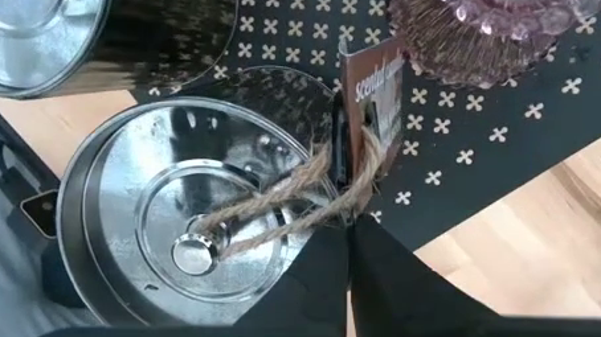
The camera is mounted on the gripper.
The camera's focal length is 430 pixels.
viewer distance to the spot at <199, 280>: 116 mm
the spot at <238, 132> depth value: 107 mm
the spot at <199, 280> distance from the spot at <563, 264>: 296 mm
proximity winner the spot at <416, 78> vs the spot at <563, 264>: The spot at <416, 78>
